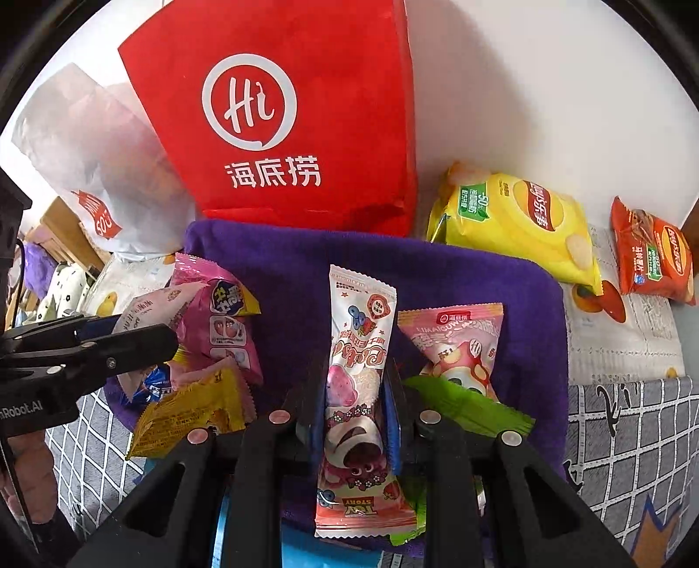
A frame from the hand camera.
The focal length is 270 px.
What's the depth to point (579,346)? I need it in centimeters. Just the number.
16.7

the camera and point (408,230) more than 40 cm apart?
no

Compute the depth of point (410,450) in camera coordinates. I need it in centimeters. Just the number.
7.0

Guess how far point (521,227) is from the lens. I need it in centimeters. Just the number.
19.7

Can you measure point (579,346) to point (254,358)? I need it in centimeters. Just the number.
26.0

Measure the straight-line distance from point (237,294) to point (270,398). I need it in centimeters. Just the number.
8.0

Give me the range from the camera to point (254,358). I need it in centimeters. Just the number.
17.6

